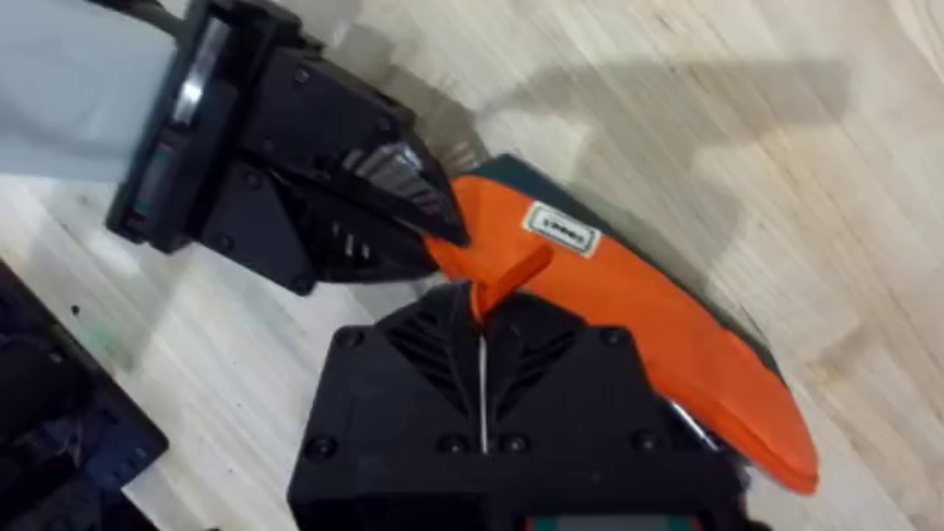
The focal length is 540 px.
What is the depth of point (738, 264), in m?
0.300
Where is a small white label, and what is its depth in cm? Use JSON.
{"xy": [549, 221], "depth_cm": 26.8}
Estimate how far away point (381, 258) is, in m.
0.232
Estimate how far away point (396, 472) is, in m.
0.101
